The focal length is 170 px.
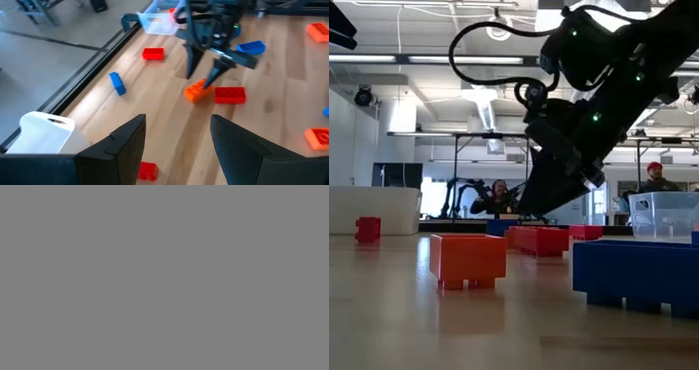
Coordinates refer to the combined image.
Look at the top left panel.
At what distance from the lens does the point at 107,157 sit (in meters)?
0.057

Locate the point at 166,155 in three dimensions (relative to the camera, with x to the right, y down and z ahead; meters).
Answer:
(0.001, 0.123, 0.329)

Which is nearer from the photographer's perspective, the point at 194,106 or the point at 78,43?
the point at 194,106

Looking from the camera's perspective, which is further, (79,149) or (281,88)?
(281,88)

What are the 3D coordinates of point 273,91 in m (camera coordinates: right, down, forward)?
(0.245, -0.005, 0.376)

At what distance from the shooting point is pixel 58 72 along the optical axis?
211.2 centimetres

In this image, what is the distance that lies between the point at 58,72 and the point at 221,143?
97.70 inches

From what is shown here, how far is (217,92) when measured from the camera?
1.232 ft

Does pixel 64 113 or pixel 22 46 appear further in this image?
pixel 22 46

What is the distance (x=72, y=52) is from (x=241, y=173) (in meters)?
2.728

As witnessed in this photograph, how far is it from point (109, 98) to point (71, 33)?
288.9cm

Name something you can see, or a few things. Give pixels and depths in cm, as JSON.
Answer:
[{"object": "red block", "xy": [230, 95], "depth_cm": 36.4}]

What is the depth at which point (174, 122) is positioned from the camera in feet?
1.216

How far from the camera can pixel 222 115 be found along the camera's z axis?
0.362 m

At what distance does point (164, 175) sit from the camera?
0.307 metres

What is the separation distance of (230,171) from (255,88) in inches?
14.14

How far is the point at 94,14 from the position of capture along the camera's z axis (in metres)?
3.068

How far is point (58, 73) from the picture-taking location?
6.876 ft
